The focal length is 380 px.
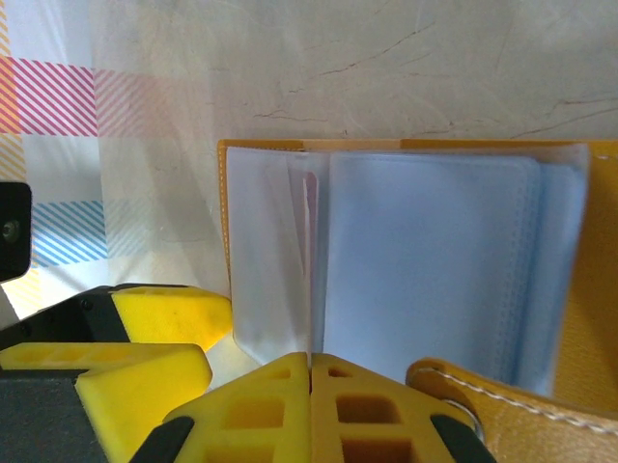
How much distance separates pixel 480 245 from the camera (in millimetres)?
80

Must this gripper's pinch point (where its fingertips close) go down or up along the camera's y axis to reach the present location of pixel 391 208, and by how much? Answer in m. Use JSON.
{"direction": "up", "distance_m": 0.041}

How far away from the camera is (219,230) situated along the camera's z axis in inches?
8.06

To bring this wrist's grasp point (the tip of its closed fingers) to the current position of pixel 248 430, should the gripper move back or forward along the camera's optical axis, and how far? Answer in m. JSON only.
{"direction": "back", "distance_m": 0.033}

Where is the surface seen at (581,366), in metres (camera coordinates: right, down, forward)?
(0.055, 0.026, 0.074)

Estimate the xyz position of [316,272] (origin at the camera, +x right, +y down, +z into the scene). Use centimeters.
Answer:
(0.4, 1.3, 12.9)

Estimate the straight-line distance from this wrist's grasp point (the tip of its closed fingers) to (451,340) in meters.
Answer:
0.04

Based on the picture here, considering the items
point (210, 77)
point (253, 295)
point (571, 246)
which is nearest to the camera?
point (571, 246)

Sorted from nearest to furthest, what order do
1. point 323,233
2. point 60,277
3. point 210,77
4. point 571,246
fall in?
point 571,246, point 323,233, point 210,77, point 60,277

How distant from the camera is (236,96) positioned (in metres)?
0.17

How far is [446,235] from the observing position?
87mm

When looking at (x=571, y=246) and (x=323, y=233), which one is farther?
(x=323, y=233)

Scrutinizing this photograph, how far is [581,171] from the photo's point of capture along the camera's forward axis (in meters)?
0.07

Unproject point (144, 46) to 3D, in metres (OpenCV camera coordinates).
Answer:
(-0.118, -0.137, 0.277)

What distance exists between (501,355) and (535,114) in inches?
2.01

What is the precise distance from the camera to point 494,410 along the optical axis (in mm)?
76

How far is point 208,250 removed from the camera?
0.722 feet

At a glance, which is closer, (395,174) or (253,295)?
(395,174)

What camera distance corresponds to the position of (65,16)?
18.40 inches

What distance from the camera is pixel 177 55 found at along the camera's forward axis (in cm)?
22.7

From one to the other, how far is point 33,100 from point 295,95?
0.48m

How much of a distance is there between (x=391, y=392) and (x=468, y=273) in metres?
0.03

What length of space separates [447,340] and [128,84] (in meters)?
0.33

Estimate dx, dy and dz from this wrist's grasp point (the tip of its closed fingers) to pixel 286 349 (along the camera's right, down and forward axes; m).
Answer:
(-0.009, 0.012, 0.060)

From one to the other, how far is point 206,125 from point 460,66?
148mm

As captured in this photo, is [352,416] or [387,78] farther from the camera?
[387,78]

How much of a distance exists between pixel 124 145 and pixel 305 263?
0.954ft
